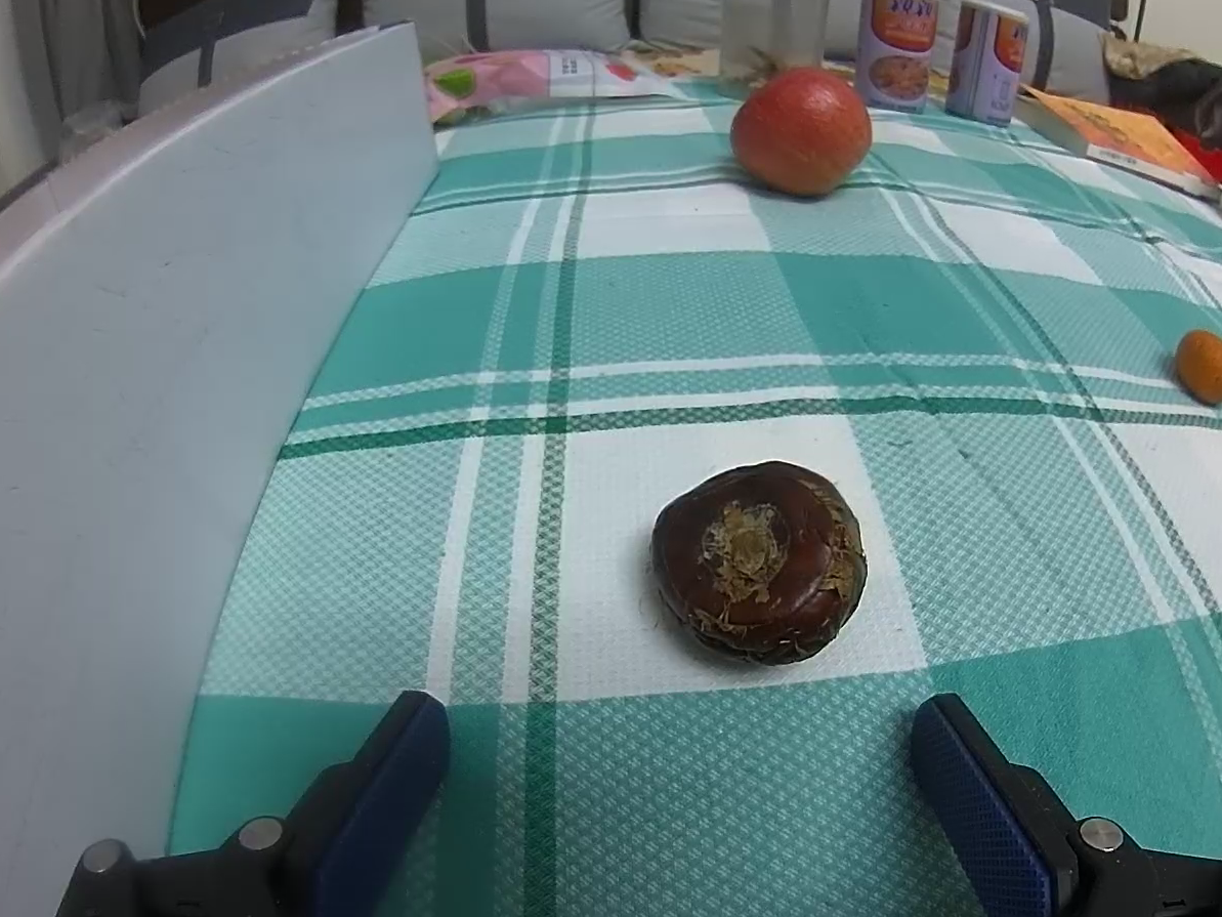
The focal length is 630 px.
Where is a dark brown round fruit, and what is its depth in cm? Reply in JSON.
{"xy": [760, 561], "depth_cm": 11.3}
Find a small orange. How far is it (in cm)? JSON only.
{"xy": [1204, 363], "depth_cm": 17.7}
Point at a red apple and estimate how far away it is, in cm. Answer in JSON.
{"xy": [799, 132], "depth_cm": 23.8}
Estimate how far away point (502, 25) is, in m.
0.88
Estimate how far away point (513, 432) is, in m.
0.17
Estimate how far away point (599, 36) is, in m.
0.94
